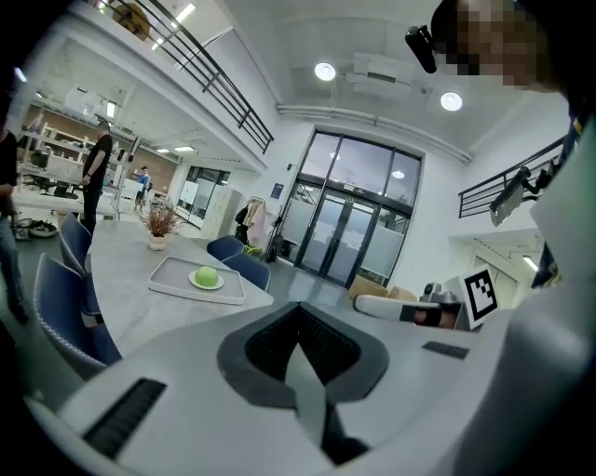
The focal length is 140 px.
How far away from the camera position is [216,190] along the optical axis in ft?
13.505

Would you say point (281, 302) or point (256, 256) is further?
point (256, 256)

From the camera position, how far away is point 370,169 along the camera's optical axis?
11.848 ft

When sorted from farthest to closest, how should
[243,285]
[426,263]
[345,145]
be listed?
[345,145] > [426,263] > [243,285]

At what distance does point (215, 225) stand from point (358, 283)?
4.385 metres

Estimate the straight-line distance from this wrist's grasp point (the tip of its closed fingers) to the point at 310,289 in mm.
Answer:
3069

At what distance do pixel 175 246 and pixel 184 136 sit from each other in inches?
166.02

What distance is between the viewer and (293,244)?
4.079 m

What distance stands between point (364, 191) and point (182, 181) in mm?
7080

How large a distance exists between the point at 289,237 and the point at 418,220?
3.579m

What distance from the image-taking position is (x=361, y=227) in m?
3.644

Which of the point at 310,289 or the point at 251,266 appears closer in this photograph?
the point at 251,266

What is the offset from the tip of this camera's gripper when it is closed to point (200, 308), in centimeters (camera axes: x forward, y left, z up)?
(29.6, 33.8, -19.0)

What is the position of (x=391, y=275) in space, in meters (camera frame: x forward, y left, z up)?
(3.299, -2.538, -1.008)

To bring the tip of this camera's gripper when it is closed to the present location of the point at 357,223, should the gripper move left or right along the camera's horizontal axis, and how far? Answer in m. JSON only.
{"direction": "right", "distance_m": 1.652}

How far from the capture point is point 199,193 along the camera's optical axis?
508.2cm

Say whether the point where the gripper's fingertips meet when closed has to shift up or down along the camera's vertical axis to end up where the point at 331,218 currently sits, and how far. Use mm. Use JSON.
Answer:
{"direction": "up", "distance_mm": 588}

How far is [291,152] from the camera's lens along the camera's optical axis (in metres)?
3.996

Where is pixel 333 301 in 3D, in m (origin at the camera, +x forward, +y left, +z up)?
(2.756, -0.782, -1.334)

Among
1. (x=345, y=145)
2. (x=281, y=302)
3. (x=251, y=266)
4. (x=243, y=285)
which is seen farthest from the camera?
(x=345, y=145)

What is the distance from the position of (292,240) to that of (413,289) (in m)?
3.584

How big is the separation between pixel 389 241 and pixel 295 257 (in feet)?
8.734

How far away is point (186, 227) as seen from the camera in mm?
4171

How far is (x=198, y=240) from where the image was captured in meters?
3.510

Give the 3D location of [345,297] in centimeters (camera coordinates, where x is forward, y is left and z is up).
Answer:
(310.8, -117.5, -142.7)

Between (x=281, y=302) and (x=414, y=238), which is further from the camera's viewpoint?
(x=414, y=238)

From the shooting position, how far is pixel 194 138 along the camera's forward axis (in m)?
2.683
